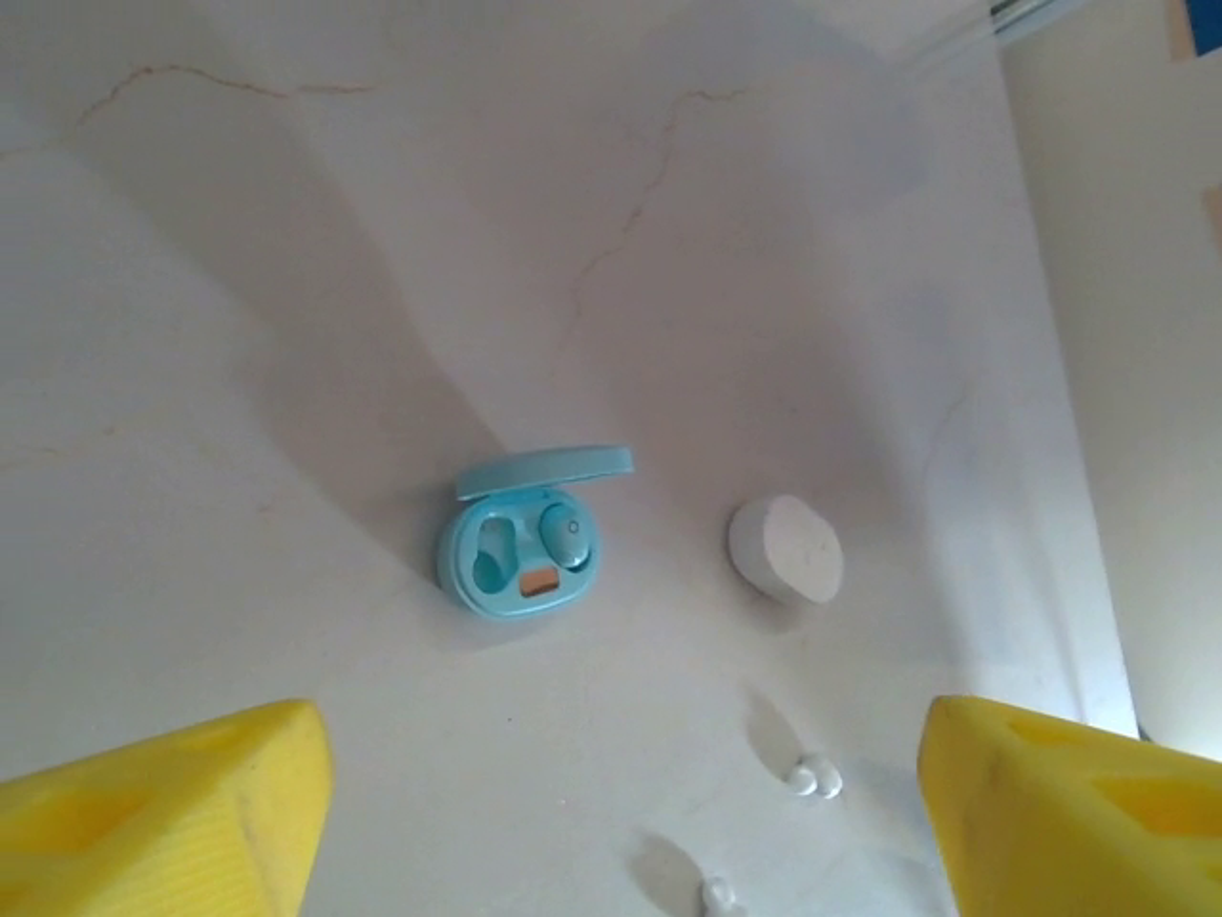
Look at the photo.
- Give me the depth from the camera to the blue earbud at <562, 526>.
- roughly 25.0 centimeters
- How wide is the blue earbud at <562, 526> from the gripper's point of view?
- roughly 1.6 centimeters
